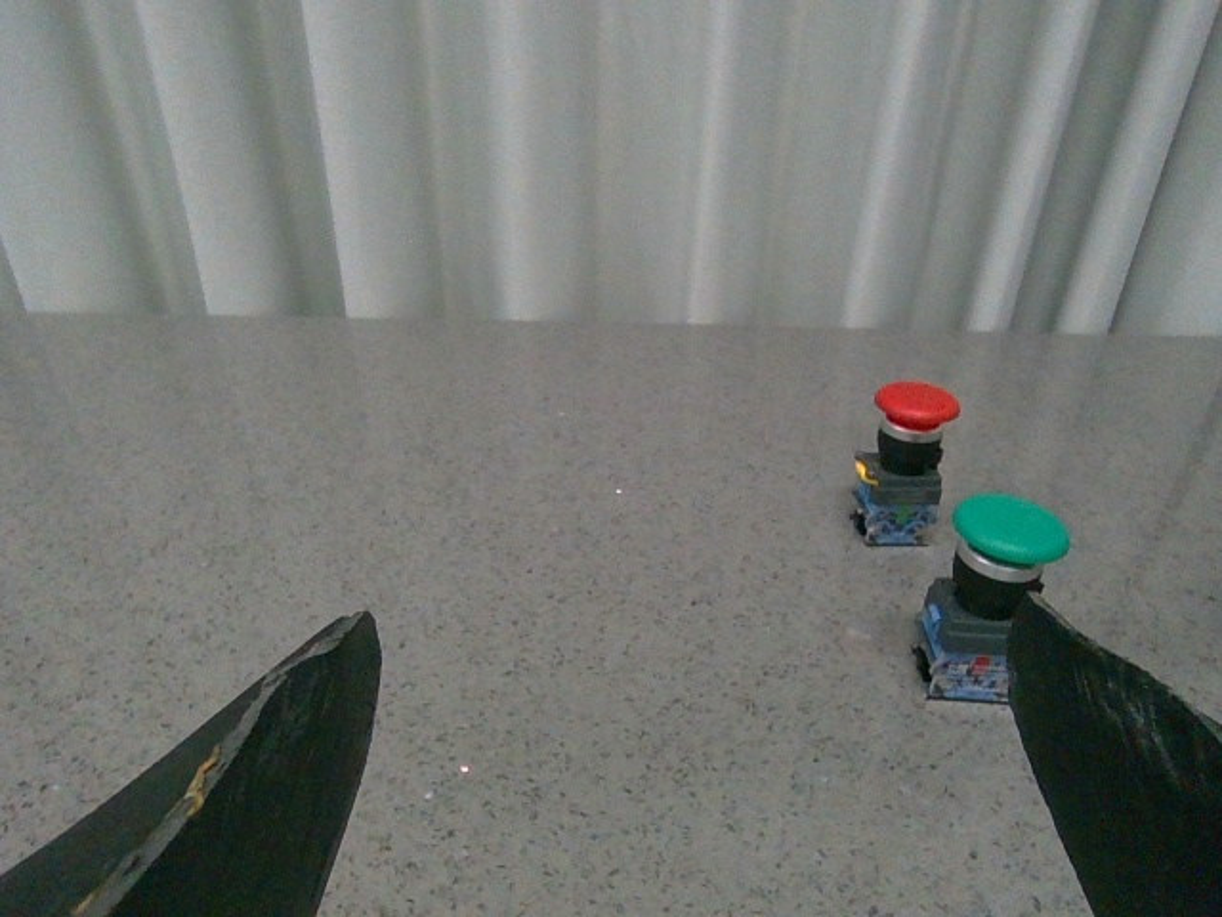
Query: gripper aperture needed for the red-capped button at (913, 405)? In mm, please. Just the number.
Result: 37
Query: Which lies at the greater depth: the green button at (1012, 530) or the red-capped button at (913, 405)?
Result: red-capped button
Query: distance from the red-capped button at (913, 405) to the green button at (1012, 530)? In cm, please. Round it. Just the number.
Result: 10
